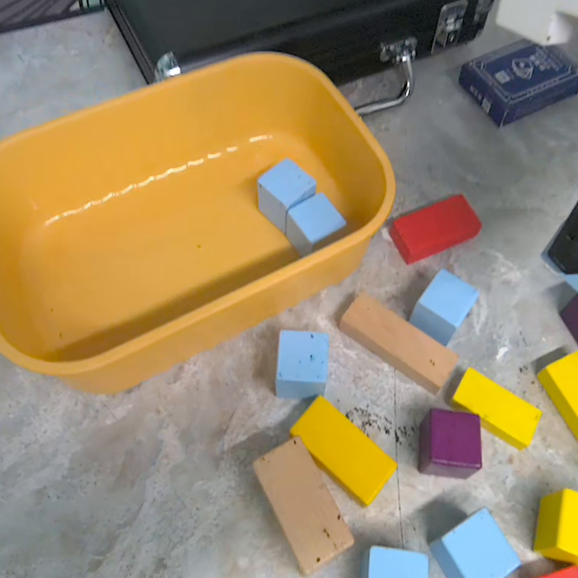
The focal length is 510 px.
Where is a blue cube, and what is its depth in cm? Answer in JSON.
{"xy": [474, 554], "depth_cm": 25.9}
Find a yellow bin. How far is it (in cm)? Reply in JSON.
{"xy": [124, 255], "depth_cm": 35.4}
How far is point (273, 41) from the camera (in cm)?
37.2
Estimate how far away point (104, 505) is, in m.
0.288
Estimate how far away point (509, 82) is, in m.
0.431
